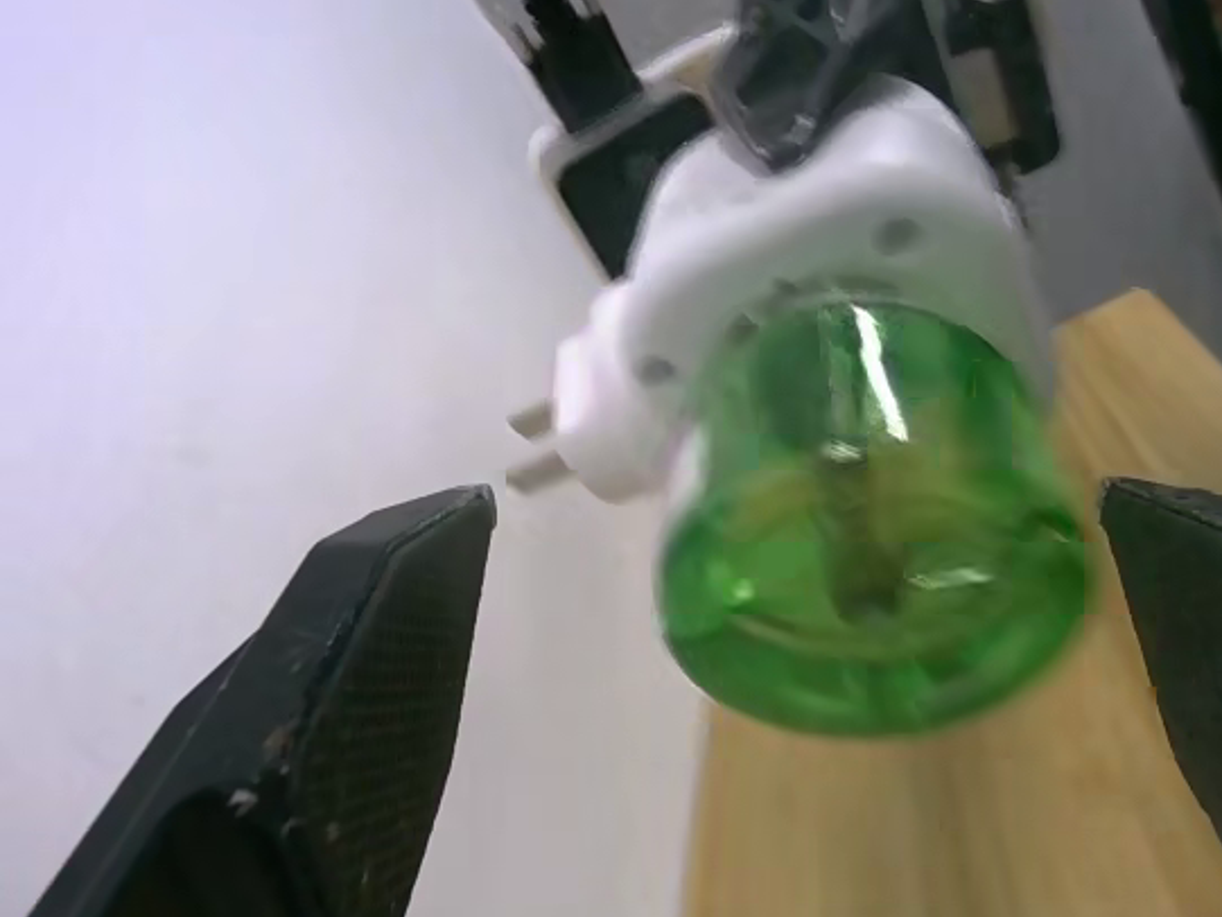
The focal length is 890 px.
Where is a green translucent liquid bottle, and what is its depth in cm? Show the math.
Position in the image: (875, 556)
Endpoints: (855, 732), (911, 311)
Size in the image = √((911 - 855)² + (732 - 311)²) = 425 px
True size ≈ 4.8 cm
Distance from the camera = focal length · true size / size in the image = 890 · 4.8 / 425 = 10.1 cm
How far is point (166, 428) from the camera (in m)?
0.261
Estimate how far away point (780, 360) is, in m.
0.103
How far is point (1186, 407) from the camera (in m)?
0.390
